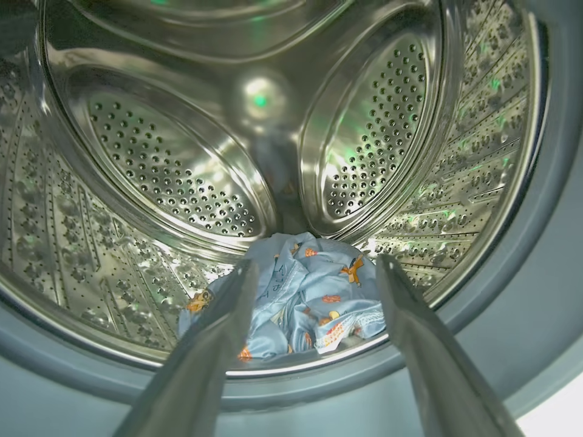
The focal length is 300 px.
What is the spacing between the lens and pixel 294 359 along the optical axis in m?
0.224

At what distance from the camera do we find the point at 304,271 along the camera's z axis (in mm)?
284

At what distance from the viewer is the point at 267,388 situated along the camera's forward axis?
0.699 ft

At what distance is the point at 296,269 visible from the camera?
0.287 m

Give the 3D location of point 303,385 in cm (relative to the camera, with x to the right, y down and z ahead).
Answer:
(0.9, 11.9, 21.1)

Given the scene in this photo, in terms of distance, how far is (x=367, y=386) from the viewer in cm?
20.0

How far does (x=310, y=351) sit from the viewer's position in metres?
0.225

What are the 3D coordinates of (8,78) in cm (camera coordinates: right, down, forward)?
(-22.7, -11.2, 24.4)

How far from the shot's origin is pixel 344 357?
0.215m

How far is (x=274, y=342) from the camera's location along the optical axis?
9.29 inches

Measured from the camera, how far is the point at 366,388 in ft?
0.655

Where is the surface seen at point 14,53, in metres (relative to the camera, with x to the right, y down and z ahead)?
(-0.219, -0.131, 0.239)
